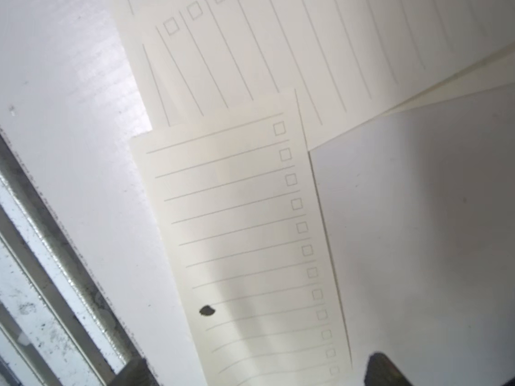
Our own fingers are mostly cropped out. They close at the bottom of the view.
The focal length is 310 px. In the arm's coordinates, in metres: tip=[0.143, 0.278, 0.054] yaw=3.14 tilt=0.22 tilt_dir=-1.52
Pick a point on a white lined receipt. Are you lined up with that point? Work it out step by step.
White lined receipt: at (224, 168)
Where the gripper would land: (254, 292)
Error right in the image ≈ -0.013 m
Error up in the image ≈ 0.054 m
Image right, in the arm's axes = (cos(yaw), sin(yaw)) = (cos(3.14), sin(3.14)) = (-1.000, 0.002)
Image up, in the arm's axes = (-sin(yaw), cos(yaw)) = (-0.002, -1.000)
Move = error right × image right + error up × image up = -0.013 × (-1.000, 0.002) + 0.054 × (-0.002, -1.000) = (0.013, -0.054) m
Target = tip + move = (0.143, 0.278) + (0.013, -0.054) = (0.156, 0.224) m
Length of the move = √(0.013² + (-0.054)²) = 0.056 m
Lined up (within 0.02 m)? 0.056 ≥ 0.02, so no
